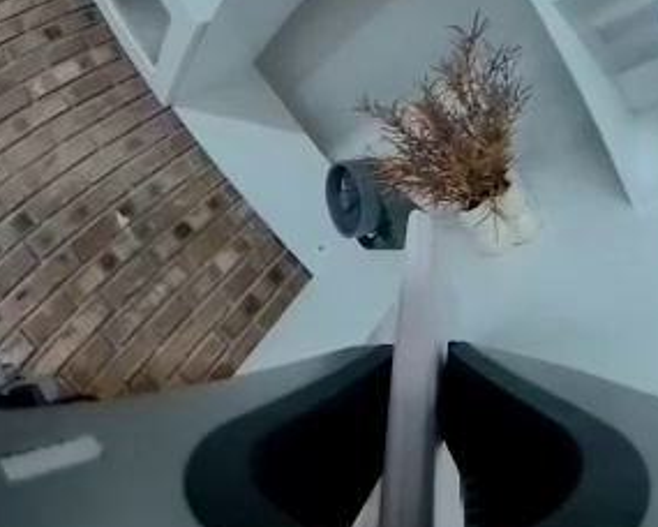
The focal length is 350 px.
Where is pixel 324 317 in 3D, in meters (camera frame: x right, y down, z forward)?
(-0.010, 0.101, 0.674)

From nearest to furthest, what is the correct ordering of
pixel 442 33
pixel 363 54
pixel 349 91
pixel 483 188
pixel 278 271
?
pixel 483 188, pixel 442 33, pixel 363 54, pixel 349 91, pixel 278 271

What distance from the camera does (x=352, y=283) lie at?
69.8 cm

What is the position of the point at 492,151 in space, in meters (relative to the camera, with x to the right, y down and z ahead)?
(0.166, -0.113, 0.317)

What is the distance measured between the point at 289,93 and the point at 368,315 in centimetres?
62.4

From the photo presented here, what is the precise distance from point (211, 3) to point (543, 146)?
615 millimetres

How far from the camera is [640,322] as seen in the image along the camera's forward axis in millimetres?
215

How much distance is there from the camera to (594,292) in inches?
10.67

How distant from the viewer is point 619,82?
0.34 metres

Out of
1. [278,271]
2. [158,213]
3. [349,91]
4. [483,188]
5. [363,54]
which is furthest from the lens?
[278,271]

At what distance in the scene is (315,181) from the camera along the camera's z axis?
891mm

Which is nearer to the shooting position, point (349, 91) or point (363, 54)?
point (363, 54)

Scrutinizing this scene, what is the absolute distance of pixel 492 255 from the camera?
42.6 cm

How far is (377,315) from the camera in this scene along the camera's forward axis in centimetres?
54.5

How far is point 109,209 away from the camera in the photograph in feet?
2.52

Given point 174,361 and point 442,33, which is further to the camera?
point 174,361

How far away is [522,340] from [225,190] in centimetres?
80.4

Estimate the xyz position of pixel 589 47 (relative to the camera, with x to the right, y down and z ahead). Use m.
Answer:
(0.273, -0.228, 0.257)

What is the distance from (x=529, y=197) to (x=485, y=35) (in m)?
0.34

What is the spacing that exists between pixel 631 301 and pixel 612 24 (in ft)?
1.51

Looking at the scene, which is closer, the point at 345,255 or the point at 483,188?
the point at 483,188

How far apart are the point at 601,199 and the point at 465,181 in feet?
0.59

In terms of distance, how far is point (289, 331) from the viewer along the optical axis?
0.74 m
